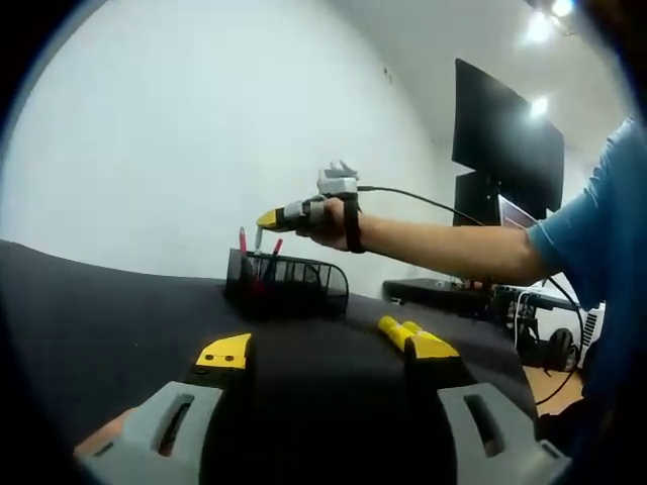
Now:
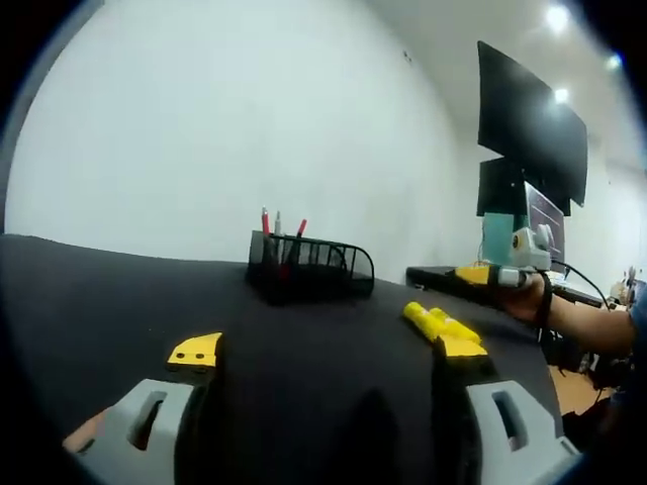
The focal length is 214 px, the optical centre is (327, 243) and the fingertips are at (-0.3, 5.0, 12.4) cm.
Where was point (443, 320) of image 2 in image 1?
[415, 333]
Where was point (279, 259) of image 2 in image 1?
[256, 276]
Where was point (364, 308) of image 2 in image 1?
[340, 322]
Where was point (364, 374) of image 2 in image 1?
[346, 381]
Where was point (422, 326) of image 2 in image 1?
[395, 339]
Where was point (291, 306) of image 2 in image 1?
[269, 321]
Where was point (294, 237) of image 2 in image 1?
[270, 256]
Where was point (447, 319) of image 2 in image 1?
[419, 332]
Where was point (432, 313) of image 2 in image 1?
[405, 326]
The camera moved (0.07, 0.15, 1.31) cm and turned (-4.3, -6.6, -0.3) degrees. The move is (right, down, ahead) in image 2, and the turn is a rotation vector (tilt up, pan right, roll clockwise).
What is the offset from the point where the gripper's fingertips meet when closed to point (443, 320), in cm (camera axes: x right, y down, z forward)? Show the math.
Match in image 1: (415, 333)
Lens distortion: too large to triangulate
Depth ≈ 25.6 cm
Right of the camera ≈ 16.3 cm
Down from the camera ≈ 10.9 cm
From the fingertips = (right, down, depth) − fingertips = (16.3, 10.9, 25.6) − (-0.3, 5.0, 12.4) = (16.6, 5.9, 13.2) cm
Between the fingers? no
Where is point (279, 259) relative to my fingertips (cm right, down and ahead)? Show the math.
Match in image 1: (256, 276)
Lens distortion: small
With the camera's turn undone = (256, 276) rotated by (4.3, 6.6, 0.3) degrees = (283, 259)
Disparity in x = 283 − 279 = 4 px, too small to triangulate
Depth ≈ 37.7 cm
Right of the camera ≈ -8.7 cm
Down from the camera ≈ 2.8 cm
From the fingertips = (right, down, depth) − fingertips = (-8.7, 2.8, 37.7) − (-0.3, 5.0, 12.4) = (-8.4, -2.2, 25.3) cm
Between the fingers? no
